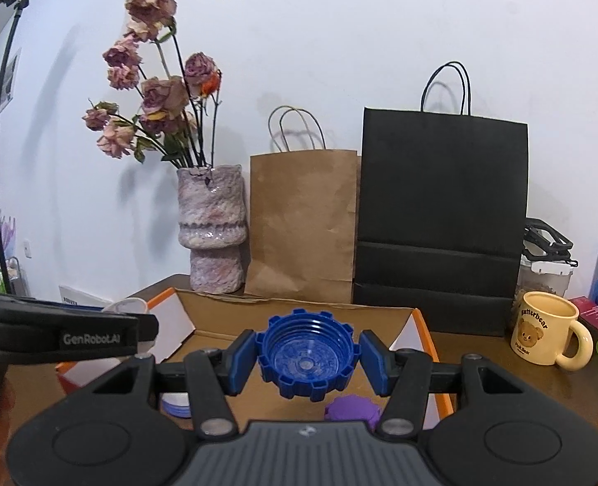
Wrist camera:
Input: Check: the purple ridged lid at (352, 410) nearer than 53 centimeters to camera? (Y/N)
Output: Y
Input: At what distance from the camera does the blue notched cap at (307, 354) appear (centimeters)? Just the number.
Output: 14.1
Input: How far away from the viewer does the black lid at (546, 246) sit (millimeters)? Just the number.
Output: 350
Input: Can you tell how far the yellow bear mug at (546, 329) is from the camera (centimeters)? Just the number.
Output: 29.7
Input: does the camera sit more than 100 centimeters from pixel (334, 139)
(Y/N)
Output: N
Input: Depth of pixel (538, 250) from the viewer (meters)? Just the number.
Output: 0.373
